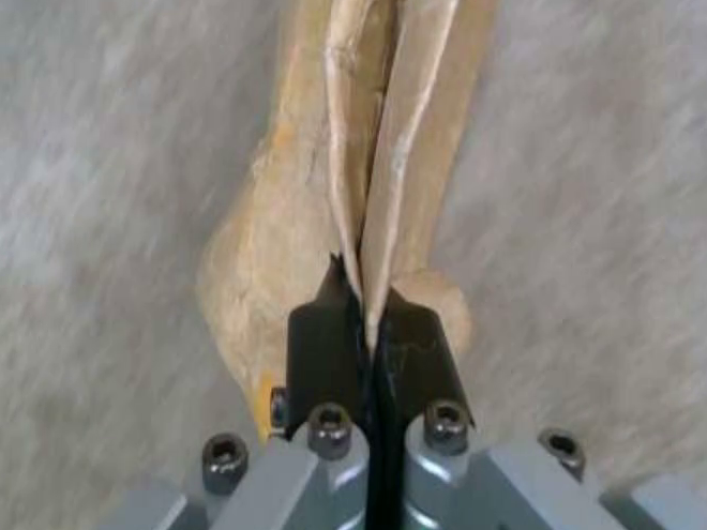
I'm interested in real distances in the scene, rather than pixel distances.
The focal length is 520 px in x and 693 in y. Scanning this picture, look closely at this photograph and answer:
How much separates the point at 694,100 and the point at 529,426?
0.132 meters

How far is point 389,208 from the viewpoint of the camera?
123 millimetres

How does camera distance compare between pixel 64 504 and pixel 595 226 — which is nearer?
pixel 64 504

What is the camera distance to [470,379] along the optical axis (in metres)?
0.205

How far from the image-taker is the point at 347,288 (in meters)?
0.128

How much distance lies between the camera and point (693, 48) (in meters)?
0.245

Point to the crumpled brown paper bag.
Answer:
(375,121)

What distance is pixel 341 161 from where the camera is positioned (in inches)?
5.02

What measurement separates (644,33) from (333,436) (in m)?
0.225

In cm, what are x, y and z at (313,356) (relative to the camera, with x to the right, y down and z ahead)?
(-0.9, 1.5, 11.1)

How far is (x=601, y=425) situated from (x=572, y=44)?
124 millimetres

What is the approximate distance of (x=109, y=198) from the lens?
212 mm

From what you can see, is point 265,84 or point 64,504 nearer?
point 64,504

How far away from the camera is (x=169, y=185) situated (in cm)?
21.5

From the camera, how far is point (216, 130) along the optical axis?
0.730ft

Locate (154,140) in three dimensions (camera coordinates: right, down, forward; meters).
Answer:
(-0.086, -0.040, 0.219)

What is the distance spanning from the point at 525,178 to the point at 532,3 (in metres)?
0.064

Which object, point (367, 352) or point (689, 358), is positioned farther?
point (689, 358)
